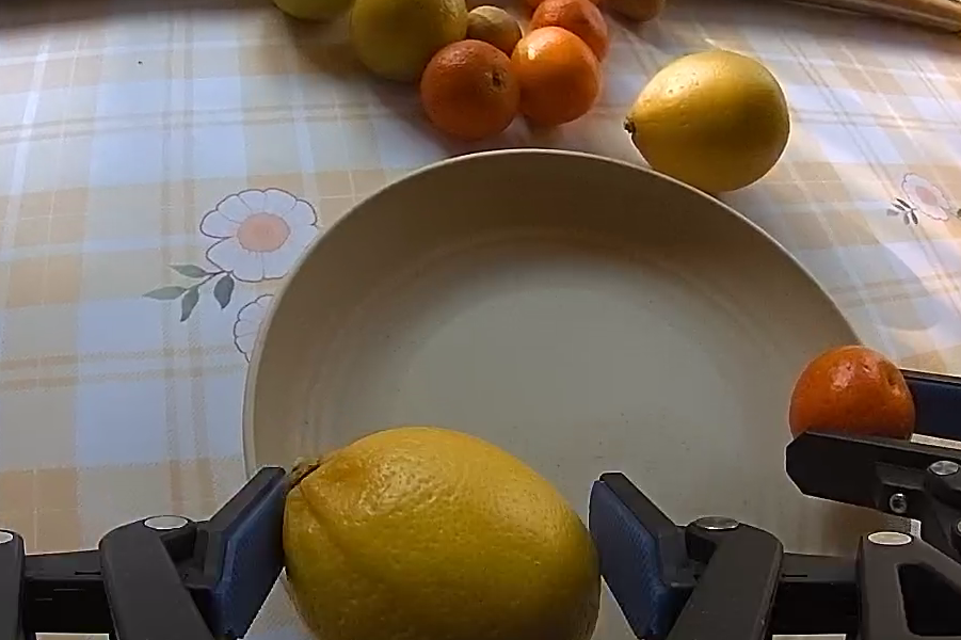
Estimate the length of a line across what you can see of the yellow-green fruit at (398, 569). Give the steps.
True size ≈ 5.0 cm
Edges: (287, 569), (597, 569)
Size in pixels = 597 − 287 = 310 px
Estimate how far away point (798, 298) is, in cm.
25.2
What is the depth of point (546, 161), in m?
0.26
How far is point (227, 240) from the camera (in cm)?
25.3
